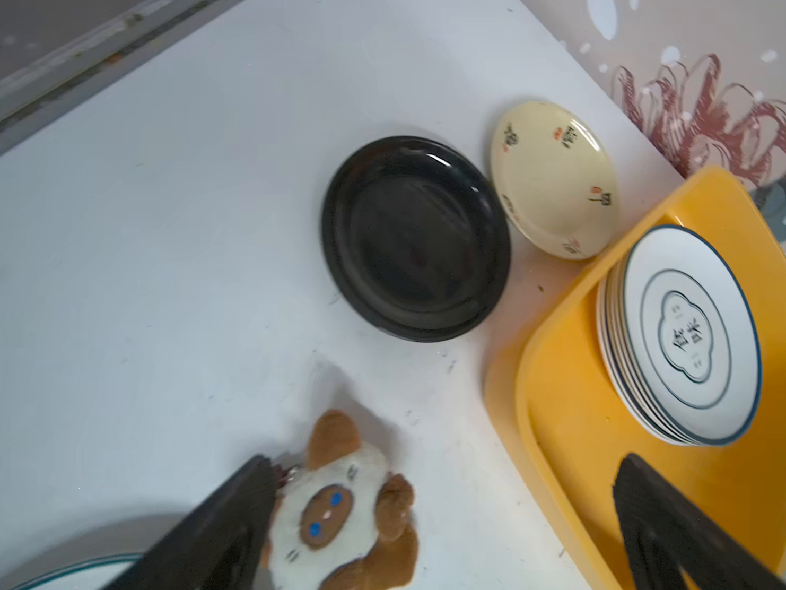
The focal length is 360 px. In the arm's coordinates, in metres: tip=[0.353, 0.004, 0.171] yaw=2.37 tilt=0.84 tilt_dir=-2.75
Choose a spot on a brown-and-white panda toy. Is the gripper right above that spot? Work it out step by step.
Brown-and-white panda toy: pixel (342, 513)
Going straight down, the gripper lands at: (346, 425)
Error right in the image ≈ 0.000 m
Error up in the image ≈ -0.040 m
Image right, in the arm's axes = (cos(yaw), sin(yaw)) = (cos(2.37), sin(2.37)) = (-0.717, 0.697)
Image up, in the arm's axes = (-sin(yaw), cos(yaw)) = (-0.697, -0.717)
Move = error right × image right + error up × image up = 0.000 × (-0.717, 0.697) + (-0.040) × (-0.697, -0.717) = (0.028, 0.029) m
Goal = tip + move = (0.353, 0.004) + (0.028, 0.029) = (0.381, 0.033) m
Distance to move = √(0.028² + 0.029²) = 0.040 m
Lined up (within 0.02 m)? 0.040 ≥ 0.02, so no
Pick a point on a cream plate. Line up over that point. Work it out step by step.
Cream plate: pixel (552, 178)
Going straight down, the gripper lands at: (346, 425)
Error right in the image ≈ 0.190 m
Error up in the image ≈ 0.203 m
Image right, in the arm's axes = (cos(yaw), sin(yaw)) = (cos(2.37), sin(2.37)) = (-0.717, 0.697)
Image up, in the arm's axes = (-sin(yaw), cos(yaw)) = (-0.697, -0.717)
Move = error right × image right + error up × image up = 0.190 × (-0.717, 0.697) + 0.203 × (-0.697, -0.717) = (-0.278, -0.013) m
Goal = tip + move = (0.353, 0.004) + (-0.278, -0.013) = (0.075, -0.009) m
Distance to move = √((-0.278)² + (-0.013)²) = 0.278 m
Lined up to begin with (within 0.02 m)? 0.278 ≥ 0.02, so no
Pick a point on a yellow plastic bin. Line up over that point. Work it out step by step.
Yellow plastic bin: pixel (569, 436)
Going straight down, the gripper lands at: (346, 425)
Error right in the image ≈ 0.184 m
Error up in the image ≈ -0.019 m
Image right, in the arm's axes = (cos(yaw), sin(yaw)) = (cos(2.37), sin(2.37)) = (-0.717, 0.697)
Image up, in the arm's axes = (-sin(yaw), cos(yaw)) = (-0.697, -0.717)
Move = error right × image right + error up × image up = 0.184 × (-0.717, 0.697) + (-0.019) × (-0.697, -0.717) = (-0.119, 0.142) m
Goal = tip + move = (0.353, 0.004) + (-0.119, 0.142) = (0.234, 0.146) m
Distance to move = √((-0.119)² + 0.142²) = 0.185 m
Lined up to begin with (within 0.02 m)? 0.185 ≥ 0.02, so no
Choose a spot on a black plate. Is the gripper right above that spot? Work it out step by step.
Black plate: pixel (414, 239)
Going straight down, the gripper lands at: (346, 425)
Error right in the image ≈ 0.048 m
Error up in the image ≈ 0.122 m
Image right, in the arm's axes = (cos(yaw), sin(yaw)) = (cos(2.37), sin(2.37)) = (-0.717, 0.697)
Image up, in the arm's axes = (-sin(yaw), cos(yaw)) = (-0.697, -0.717)
Move = error right × image right + error up × image up = 0.048 × (-0.717, 0.697) + 0.122 × (-0.697, -0.717) = (-0.119, -0.054) m
Goal = tip + move = (0.353, 0.004) + (-0.119, -0.054) = (0.234, -0.050) m
Distance to move = √((-0.119)² + (-0.054)²) = 0.131 m
Lined up (within 0.02 m)? 0.131 ≥ 0.02, so no
